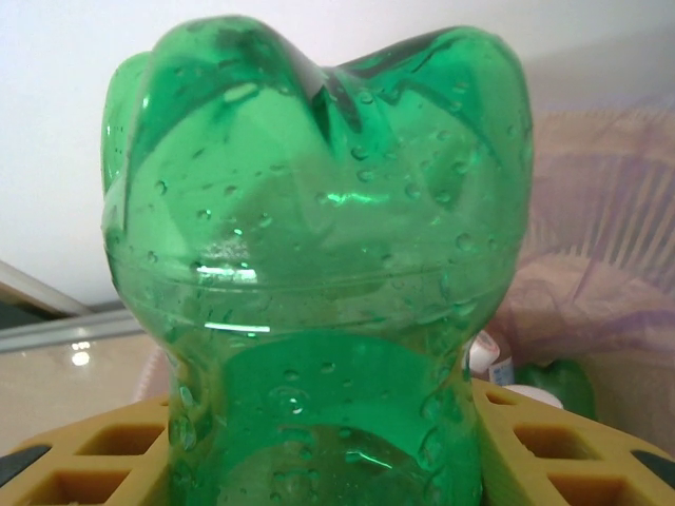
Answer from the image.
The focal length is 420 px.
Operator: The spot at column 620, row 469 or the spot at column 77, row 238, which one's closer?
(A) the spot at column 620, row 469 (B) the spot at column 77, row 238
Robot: (A) the spot at column 620, row 469
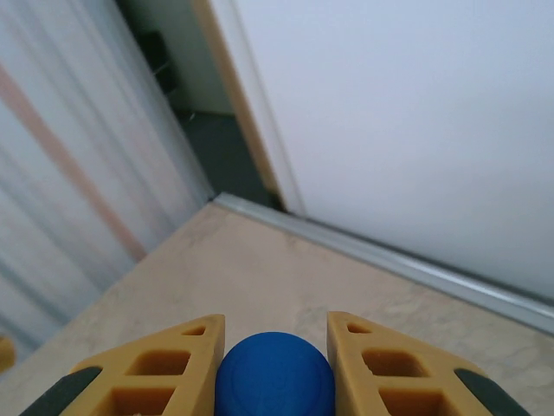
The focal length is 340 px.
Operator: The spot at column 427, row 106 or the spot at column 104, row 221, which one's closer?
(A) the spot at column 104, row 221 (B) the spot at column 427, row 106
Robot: (B) the spot at column 427, row 106
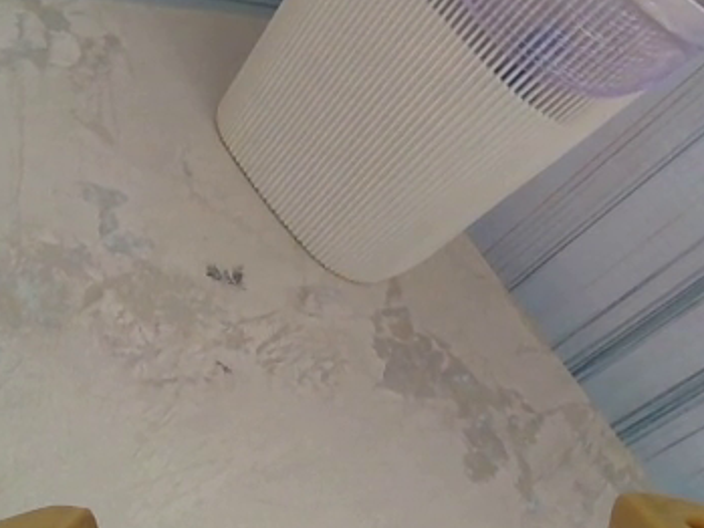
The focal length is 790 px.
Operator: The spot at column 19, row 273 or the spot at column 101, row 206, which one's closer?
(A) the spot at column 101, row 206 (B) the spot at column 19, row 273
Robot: (B) the spot at column 19, row 273
